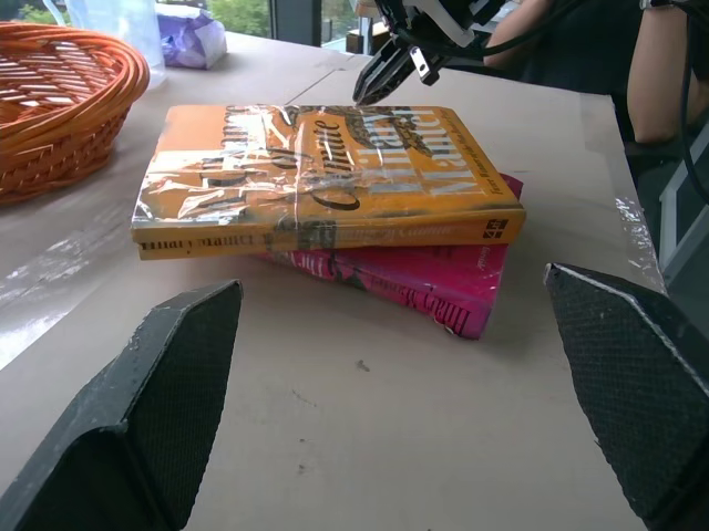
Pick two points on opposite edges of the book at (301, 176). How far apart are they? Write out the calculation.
Real size ~ 20.3 cm
Opposite edges: (142, 183), (493, 168)
Size in the image = sqrt((493 - 142)**2 + (183 - 168)**2) = 351 px
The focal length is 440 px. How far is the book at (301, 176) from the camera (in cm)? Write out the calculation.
Distance from the camera = focal length * real size / size in the image = 440 * 20.3 / 351 = 25.4 cm
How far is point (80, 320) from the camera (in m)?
0.222
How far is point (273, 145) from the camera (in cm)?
27.5
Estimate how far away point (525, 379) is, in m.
0.207
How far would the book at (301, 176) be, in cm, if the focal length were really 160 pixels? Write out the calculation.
Distance from the camera = focal length * real size / size in the image = 160 * 20.3 / 351 = 9.3 cm
